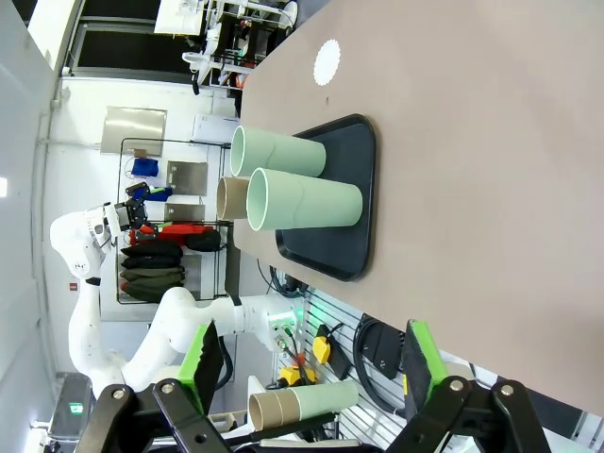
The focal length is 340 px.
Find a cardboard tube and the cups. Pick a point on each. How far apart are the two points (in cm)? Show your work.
Cardboard tube: at (274, 409), depth ≈ 65.0 cm
Cups: at (307, 203), depth ≈ 46.2 cm
Gap in the image plane ≈ 41.1 cm
Depth gap = 65.0 - 46.2 = 18.8 cm
Total distance = sqrt(gap in the image plane^2 + depth gap^2) = sqrt(41.1^2 + 18.8^2) = 45.2 cm
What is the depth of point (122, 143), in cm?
370.7
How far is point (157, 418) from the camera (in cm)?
9.1
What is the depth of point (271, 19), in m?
2.80
